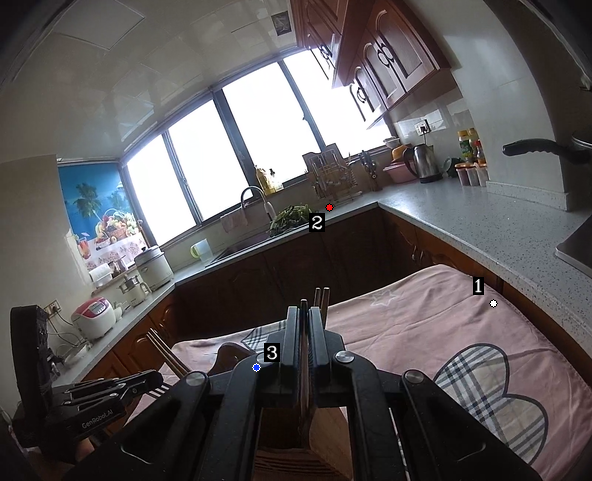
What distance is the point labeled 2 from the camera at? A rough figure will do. Around 1.6 meters.
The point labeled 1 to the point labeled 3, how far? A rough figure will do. roughly 0.4 meters
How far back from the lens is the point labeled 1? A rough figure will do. Its depth is about 0.3 meters.
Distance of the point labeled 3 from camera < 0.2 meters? Yes
